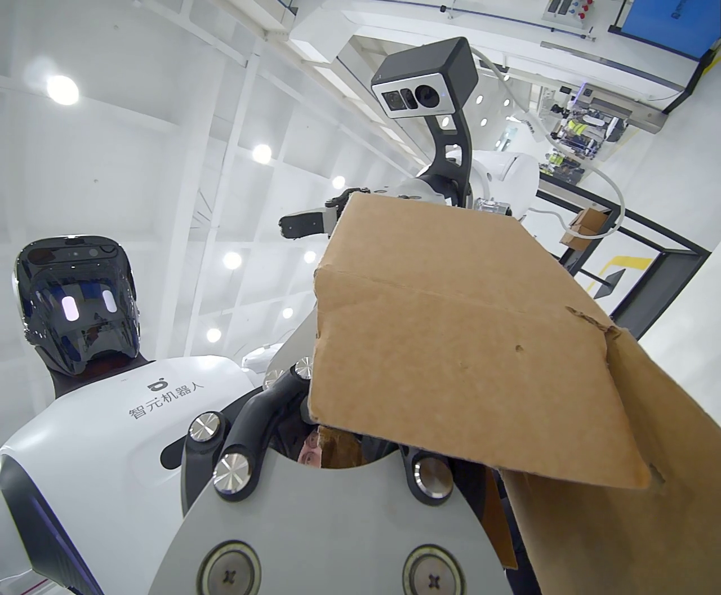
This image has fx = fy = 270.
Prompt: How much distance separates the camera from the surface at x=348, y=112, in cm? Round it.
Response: 398 cm

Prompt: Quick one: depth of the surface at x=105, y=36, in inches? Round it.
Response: 77 in

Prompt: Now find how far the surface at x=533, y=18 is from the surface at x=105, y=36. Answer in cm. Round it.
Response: 367 cm

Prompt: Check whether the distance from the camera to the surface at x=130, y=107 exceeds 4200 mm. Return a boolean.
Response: False

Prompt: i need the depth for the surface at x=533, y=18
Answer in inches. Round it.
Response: 83 in

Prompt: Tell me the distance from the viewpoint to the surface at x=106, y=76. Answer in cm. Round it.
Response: 210 cm

